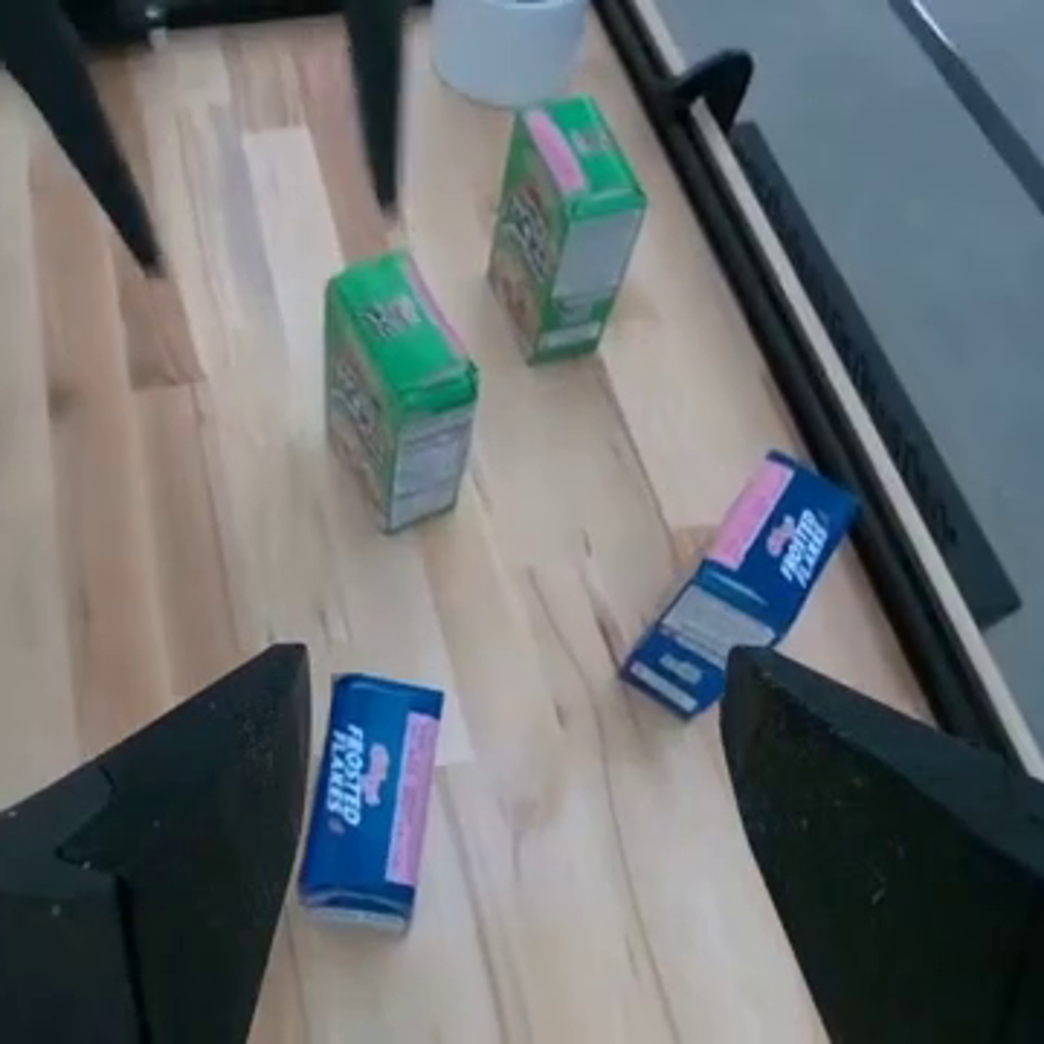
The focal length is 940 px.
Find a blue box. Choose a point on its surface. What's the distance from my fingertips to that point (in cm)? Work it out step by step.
Where the fingertips would meet: at (527, 689), depth ≈ 10.9 cm
Blue box: at (369, 798), depth ≈ 30.2 cm
Forward = object depth − fingertip depth = 30.2 − 10.9 = 19.3 cm
Right of the fingertips ≈ -3.2 cm
Down from the fingertips ≈ 6.8 cm
Straight-line distance = √(forward² + right² + down²) = √(19.3² + (-3.2)² + 6.8²) = 20.7 cm
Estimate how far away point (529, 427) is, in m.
0.53
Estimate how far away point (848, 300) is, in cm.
92.5
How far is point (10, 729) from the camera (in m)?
0.43
